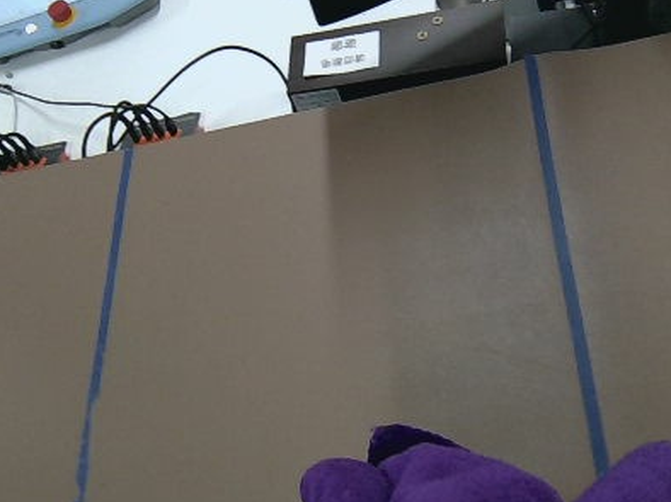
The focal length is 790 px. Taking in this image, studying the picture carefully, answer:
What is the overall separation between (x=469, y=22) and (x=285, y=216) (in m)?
0.290

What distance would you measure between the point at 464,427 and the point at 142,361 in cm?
28.3

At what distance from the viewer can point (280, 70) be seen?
0.928 meters

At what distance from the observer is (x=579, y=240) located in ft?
2.029

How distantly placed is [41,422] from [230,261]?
0.212m

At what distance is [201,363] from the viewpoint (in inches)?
25.92

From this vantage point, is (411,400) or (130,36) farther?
(130,36)

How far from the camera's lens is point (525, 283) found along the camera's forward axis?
24.14 inches

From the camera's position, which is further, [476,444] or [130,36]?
[130,36]

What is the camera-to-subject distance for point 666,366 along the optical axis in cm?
55.1

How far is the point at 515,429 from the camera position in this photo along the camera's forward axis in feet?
1.832

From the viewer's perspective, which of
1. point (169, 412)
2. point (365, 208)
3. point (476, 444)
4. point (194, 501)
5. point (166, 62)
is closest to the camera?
point (476, 444)

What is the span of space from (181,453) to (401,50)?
459 mm

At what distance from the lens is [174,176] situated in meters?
0.772

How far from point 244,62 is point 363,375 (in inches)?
19.84

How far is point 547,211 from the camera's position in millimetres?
639

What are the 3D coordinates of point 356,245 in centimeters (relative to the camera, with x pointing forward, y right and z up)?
(67.3, 1.8, 0.4)

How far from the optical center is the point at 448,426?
57.4 centimetres

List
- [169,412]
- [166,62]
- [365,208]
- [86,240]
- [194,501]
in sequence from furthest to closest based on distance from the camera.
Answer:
1. [166,62]
2. [86,240]
3. [365,208]
4. [169,412]
5. [194,501]

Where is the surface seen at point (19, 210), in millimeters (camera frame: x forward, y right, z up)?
(808, -320, 41)

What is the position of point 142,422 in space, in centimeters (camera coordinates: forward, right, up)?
(64.6, -15.9, -14.2)

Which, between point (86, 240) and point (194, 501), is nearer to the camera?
point (194, 501)

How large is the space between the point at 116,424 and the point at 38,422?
7.6 centimetres
